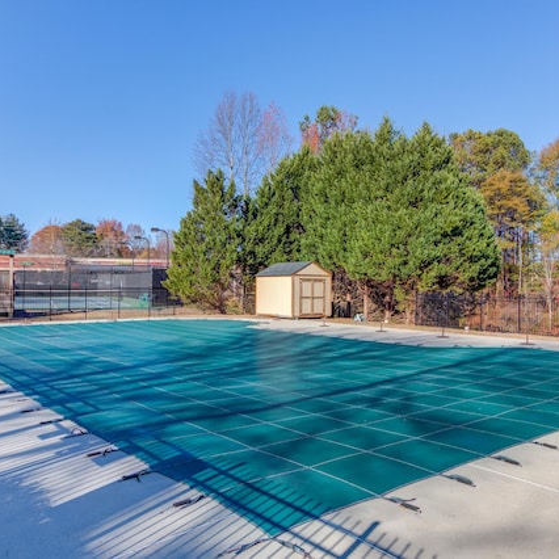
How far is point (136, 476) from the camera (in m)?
4.184
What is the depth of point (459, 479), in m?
4.164
